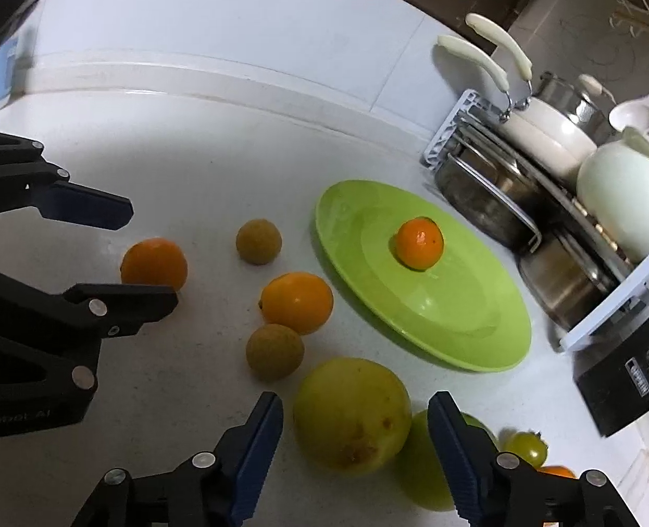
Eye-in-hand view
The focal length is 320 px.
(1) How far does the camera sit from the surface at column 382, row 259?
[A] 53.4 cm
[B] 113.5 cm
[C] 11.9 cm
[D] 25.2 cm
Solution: D
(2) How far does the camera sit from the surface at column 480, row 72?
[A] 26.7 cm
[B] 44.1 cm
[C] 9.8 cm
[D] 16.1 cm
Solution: B
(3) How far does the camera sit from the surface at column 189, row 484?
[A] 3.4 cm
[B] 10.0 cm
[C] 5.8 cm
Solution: C
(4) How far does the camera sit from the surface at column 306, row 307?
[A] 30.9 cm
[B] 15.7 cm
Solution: B
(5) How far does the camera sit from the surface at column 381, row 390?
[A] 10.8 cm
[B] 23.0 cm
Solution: A
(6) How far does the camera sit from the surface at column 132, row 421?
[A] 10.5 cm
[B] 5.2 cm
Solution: A
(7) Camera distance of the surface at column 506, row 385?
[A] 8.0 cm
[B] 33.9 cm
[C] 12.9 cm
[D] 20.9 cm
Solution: D
